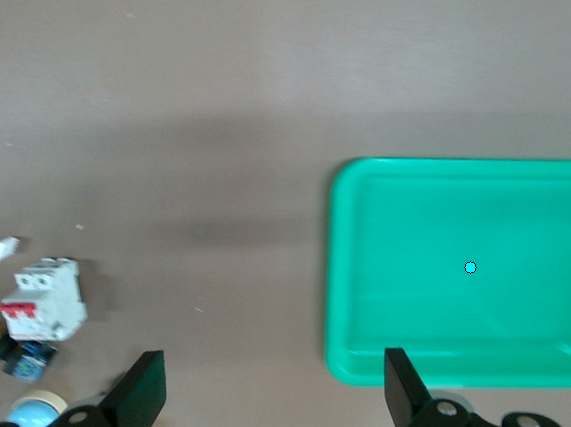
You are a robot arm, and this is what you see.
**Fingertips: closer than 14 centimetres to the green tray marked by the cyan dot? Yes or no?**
No

